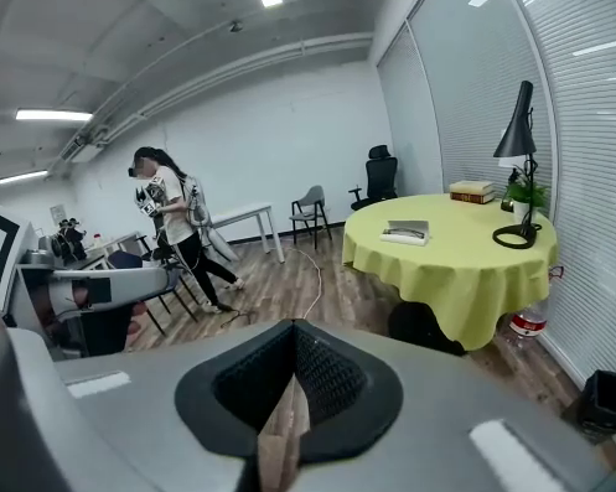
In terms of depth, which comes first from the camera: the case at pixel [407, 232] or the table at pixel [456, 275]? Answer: Looking at the case at pixel [407, 232] and the table at pixel [456, 275], what sits nearer the lens is the table.
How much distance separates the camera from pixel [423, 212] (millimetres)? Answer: The camera is separated from pixel [423, 212] by 894mm.
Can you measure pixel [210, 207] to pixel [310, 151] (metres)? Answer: The straight-line distance between pixel [210, 207] and pixel [310, 151] is 2.058m.
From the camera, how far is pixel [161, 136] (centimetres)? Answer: Pixel [161, 136] appears at a camera distance of 266.2cm.
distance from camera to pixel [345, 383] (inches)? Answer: The range from the camera to pixel [345, 383] is 2.8in.
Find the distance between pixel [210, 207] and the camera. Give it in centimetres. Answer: Pixel [210, 207] appears at a camera distance of 312.5cm.
